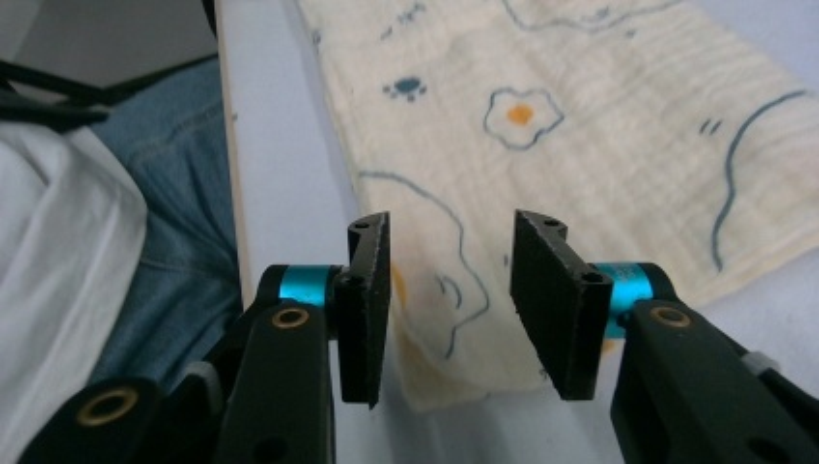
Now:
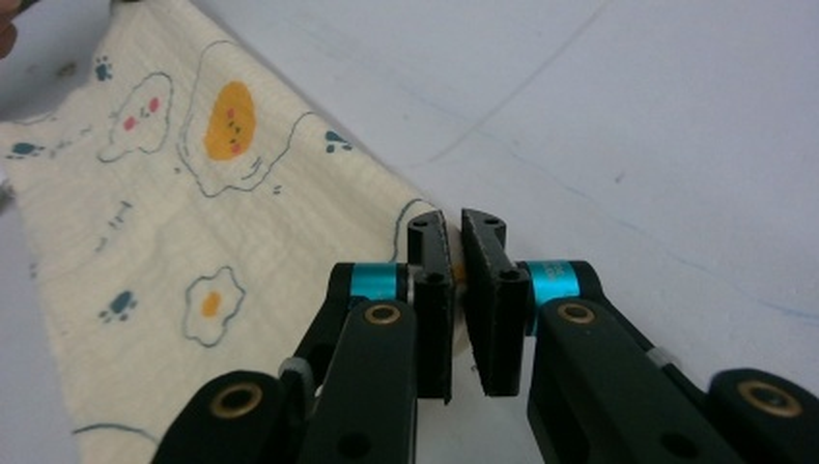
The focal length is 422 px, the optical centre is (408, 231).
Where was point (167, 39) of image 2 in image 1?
out of view
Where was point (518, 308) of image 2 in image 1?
on the gripper
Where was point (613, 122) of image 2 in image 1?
out of view
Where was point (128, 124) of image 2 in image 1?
out of view
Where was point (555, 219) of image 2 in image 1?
out of view
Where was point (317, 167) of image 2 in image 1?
out of view
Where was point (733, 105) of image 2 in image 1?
out of view
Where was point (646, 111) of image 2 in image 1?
out of view
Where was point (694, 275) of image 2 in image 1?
out of view
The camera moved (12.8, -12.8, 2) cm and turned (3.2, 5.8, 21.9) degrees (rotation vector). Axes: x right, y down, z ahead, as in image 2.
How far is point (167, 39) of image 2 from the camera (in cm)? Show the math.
Same point in image 1: out of view, so can't triangulate
Depth: about 25.7 cm
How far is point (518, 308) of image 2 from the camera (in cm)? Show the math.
Same point in image 1: it moves with the camera, so can't triangulate
Depth: about 7.7 cm
